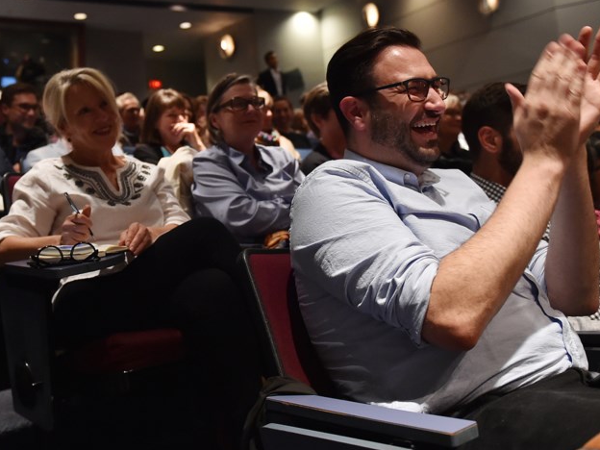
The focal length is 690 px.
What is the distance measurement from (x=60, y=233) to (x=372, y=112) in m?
1.24

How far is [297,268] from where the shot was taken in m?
1.26

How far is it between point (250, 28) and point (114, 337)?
8.49m

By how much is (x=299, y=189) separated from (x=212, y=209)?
1.38 metres

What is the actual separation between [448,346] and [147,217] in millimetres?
1518

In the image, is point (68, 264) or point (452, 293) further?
point (68, 264)

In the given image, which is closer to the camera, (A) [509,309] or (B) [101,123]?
(A) [509,309]

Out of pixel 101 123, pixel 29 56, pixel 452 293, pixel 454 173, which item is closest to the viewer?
pixel 452 293

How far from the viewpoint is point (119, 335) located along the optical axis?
6.12 feet

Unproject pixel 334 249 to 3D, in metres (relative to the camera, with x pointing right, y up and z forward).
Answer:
(0.06, -0.04, 1.16)

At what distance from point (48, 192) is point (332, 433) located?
150 centimetres

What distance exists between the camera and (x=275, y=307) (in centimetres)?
128

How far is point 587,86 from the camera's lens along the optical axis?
1.20 m

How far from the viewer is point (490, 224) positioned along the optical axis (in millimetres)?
1097

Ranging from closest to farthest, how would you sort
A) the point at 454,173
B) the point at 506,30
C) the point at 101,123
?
1. the point at 454,173
2. the point at 101,123
3. the point at 506,30

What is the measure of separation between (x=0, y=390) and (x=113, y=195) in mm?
856

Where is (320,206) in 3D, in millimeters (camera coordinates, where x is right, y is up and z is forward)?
(36, 33, 1212)

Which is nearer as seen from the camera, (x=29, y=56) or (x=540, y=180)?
(x=540, y=180)

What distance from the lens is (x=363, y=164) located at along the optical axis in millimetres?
1301

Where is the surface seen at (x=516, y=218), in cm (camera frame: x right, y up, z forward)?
(33, 1, 109)

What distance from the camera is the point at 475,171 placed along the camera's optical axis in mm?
2380

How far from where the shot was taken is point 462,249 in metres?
1.08

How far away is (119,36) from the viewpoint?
9.89 meters
